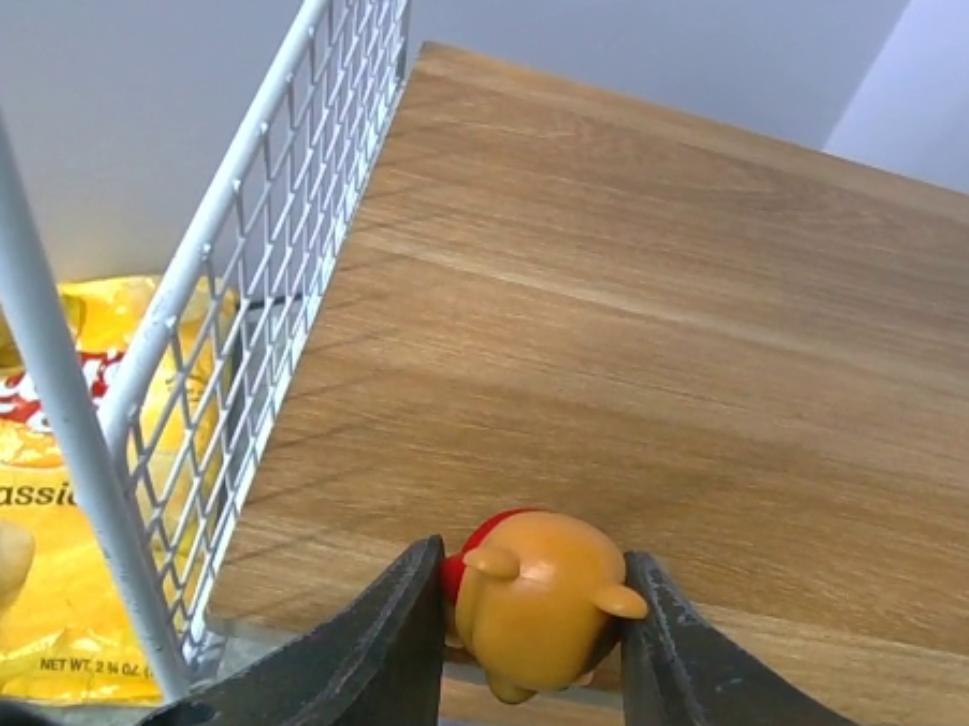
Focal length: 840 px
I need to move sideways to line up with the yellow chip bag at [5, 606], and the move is 0.231 m left.
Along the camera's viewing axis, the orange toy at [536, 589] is 0.119 m out.
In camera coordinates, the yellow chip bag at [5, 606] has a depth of 0.346 m.
